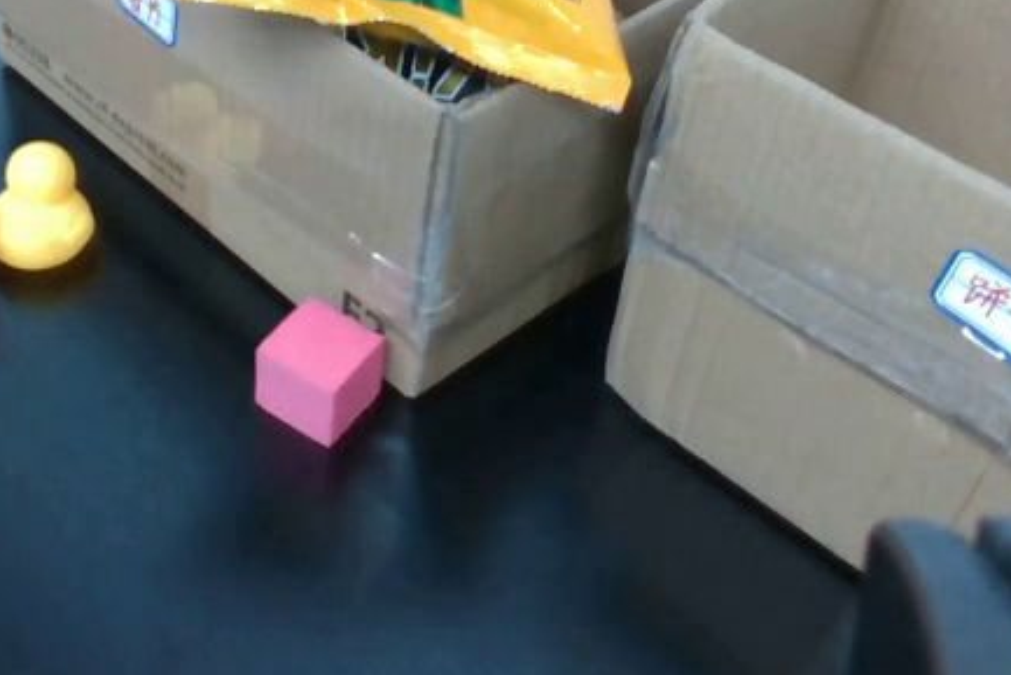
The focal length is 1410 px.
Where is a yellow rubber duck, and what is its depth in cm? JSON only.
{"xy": [38, 223], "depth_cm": 60.8}
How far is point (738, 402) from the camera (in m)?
0.533
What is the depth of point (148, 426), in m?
0.561
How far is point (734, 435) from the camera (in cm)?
54.5
